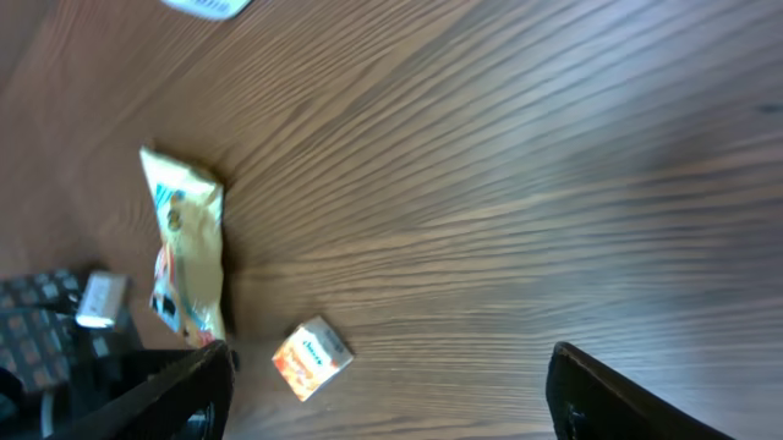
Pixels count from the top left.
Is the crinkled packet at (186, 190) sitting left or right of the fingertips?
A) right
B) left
B
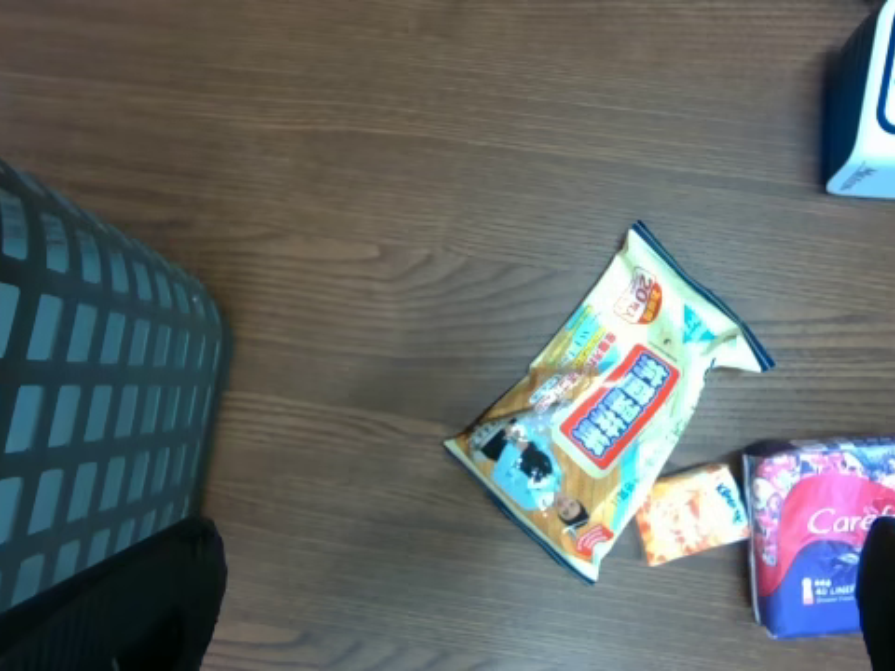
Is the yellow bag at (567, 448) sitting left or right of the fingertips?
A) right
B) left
A
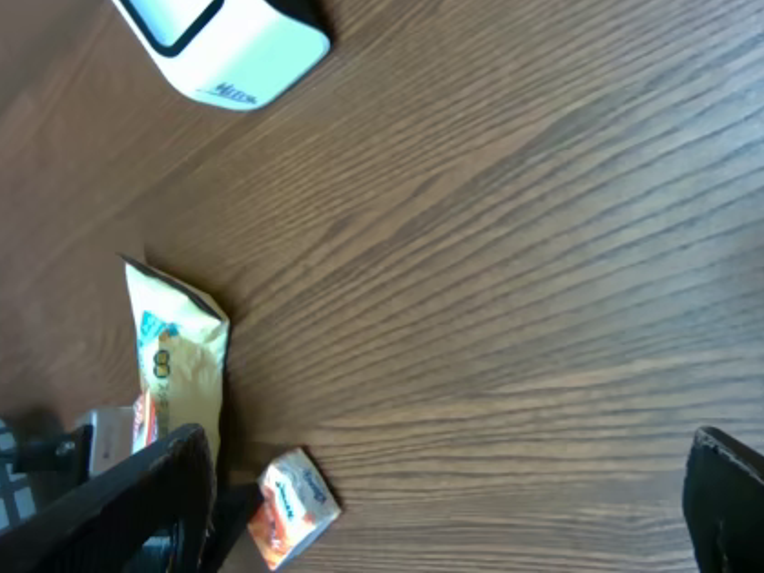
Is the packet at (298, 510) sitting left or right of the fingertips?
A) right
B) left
B
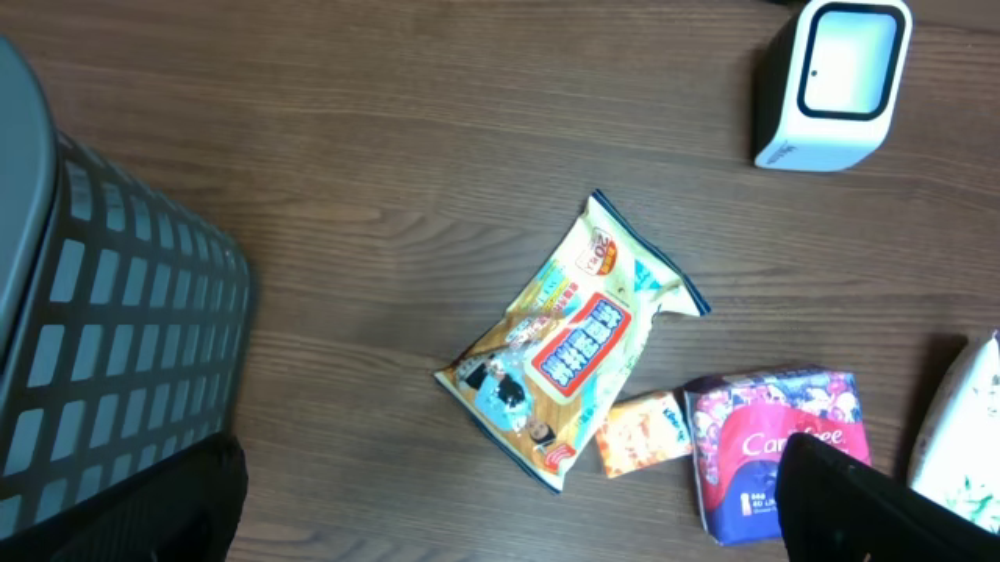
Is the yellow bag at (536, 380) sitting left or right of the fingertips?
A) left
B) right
B
